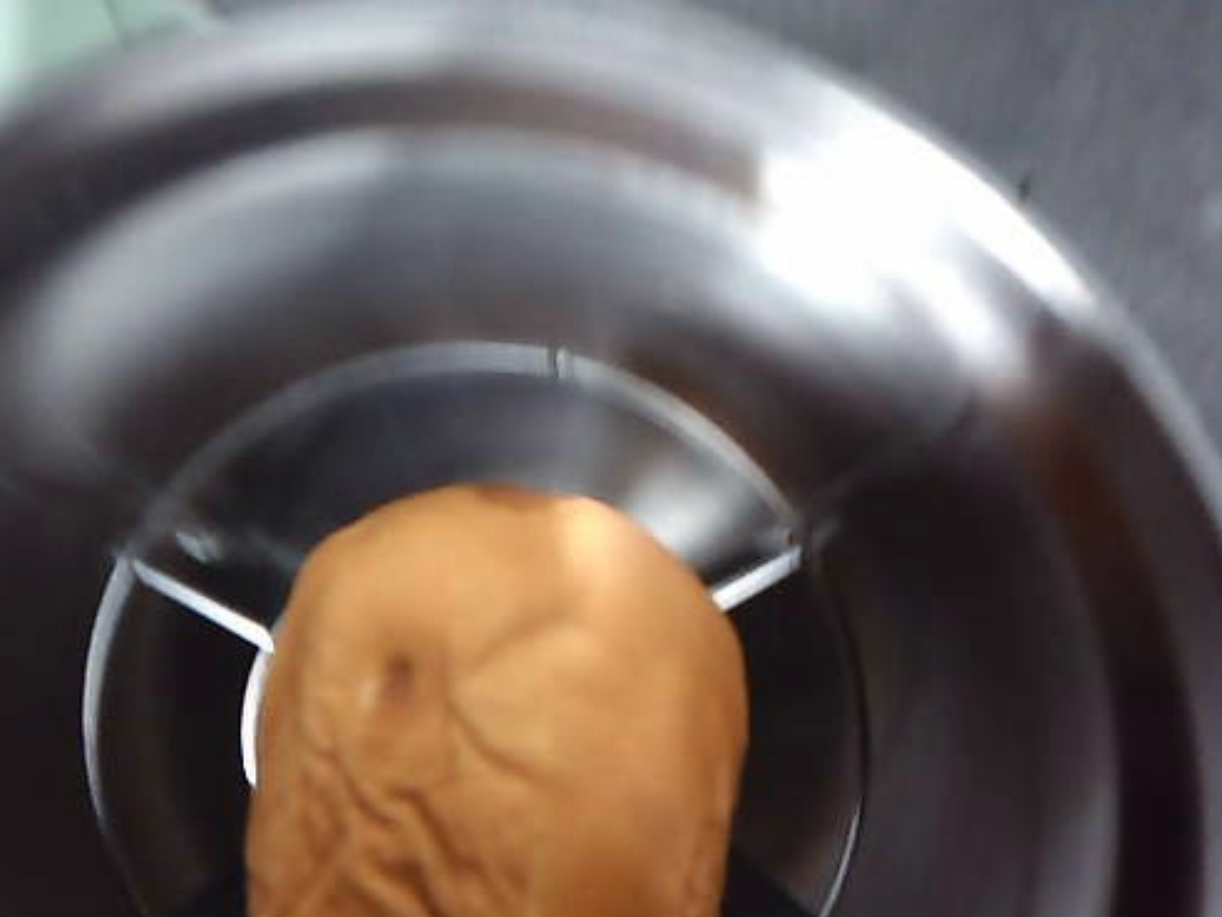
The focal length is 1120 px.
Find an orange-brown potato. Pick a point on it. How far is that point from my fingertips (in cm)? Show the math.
Where the fingertips would meet: pixel (483, 861), depth ≈ 12.3 cm
Orange-brown potato: pixel (500, 739), depth ≈ 8.9 cm
Forward = object depth − fingertip depth = 8.9 − 12.3 = -3.4 cm
Right of the fingertips ≈ 0.1 cm
Down from the fingertips ≈ -1.8 cm
Total distance = √(forward² + right² + down²) = √((-3.4)² + 0.1² + (-1.8)²) = 3.8 cm
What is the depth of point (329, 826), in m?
0.091
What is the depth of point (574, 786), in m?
0.089
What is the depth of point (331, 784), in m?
0.091
